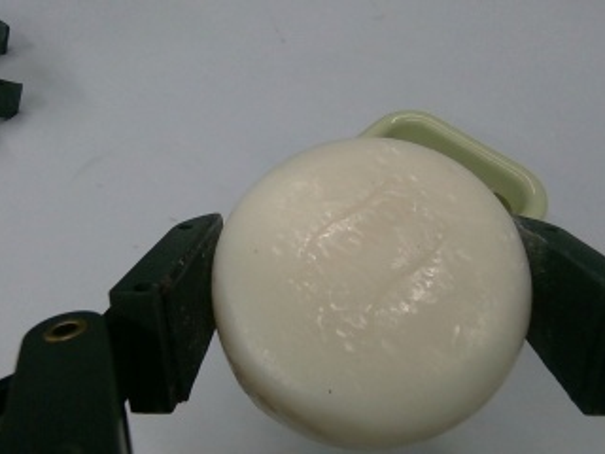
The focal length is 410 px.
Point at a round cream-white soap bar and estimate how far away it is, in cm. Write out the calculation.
Position in the image: (371, 269)
Edge pixels: (214, 293), (530, 293)
Apparent size = 530 - 214 = 316 px
Real size ≈ 5.8 cm
Depth = focal length * real size / apparent size = 410 * 5.8 / 316 = 7.5 cm
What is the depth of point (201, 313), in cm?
8.2
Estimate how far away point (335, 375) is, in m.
0.068
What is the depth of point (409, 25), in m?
0.286
